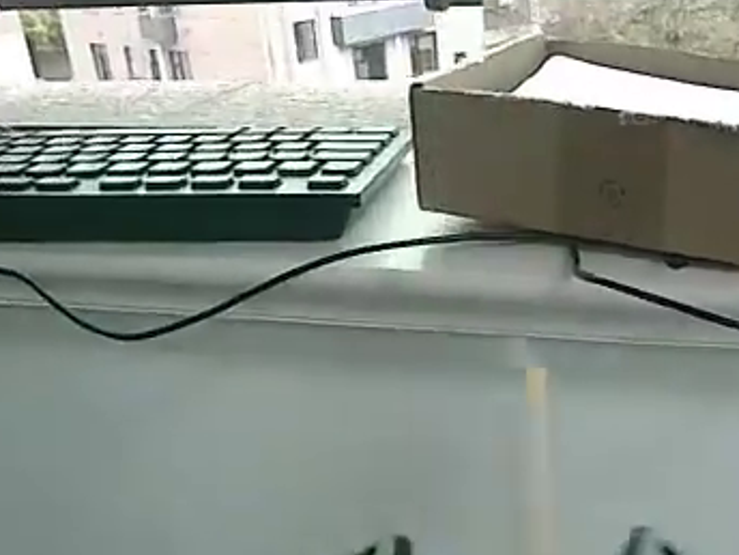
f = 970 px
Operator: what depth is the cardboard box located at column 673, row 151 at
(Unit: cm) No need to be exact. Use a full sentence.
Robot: Looking through the camera, the cardboard box located at column 673, row 151 is about 34 cm away.
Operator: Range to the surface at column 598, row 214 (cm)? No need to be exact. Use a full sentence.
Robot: From where the picture was taken, the surface at column 598, row 214 is about 36 cm away.
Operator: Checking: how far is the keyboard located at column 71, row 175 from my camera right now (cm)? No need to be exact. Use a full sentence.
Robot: The keyboard located at column 71, row 175 sits 47 cm from the camera.
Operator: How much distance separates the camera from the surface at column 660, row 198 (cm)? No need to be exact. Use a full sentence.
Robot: Seen from the camera, the surface at column 660, row 198 lies at a depth of 35 cm.
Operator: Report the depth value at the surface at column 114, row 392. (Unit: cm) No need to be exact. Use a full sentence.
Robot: The surface at column 114, row 392 has a depth from the camera of 50 cm.
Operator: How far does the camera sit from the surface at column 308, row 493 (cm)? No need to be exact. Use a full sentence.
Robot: Looking through the camera, the surface at column 308, row 493 is about 48 cm away.
